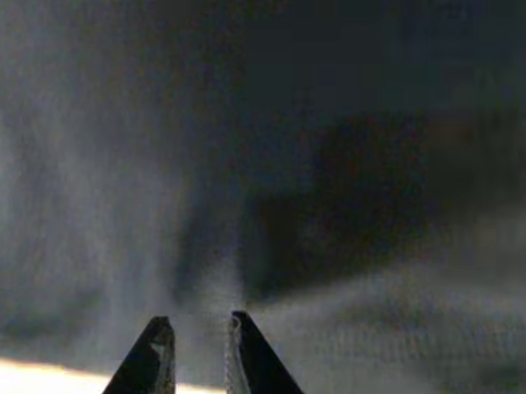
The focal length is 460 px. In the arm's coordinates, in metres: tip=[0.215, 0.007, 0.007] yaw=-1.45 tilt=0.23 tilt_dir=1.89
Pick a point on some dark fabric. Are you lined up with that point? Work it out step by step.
Dark fabric: at (50, 98)
Where the gripper would land: (213, 293)
Offset right in the picture ~ -0.036 m
Offset up in the picture ~ 0.046 m
Picture right, in the arm's axes = (cos(yaw), sin(yaw)) = (cos(-1.45), sin(-1.45)) = (0.121, -0.993)
Picture up, in the arm's axes = (-sin(yaw), cos(yaw)) = (0.993, 0.121)
Move = offset right * picture right + offset up * picture up = -0.036 * (0.121, -0.993) + 0.046 * (0.993, 0.121) = (0.041, 0.041) m
Goal = tip + move = (0.215, 0.007) + (0.041, 0.041) = (0.256, 0.048) m
Distance to move = sqrt(0.041**2 + 0.041**2) = 0.058 m
Lined up (within 0.02 m)? 0.058 >= 0.02, so no
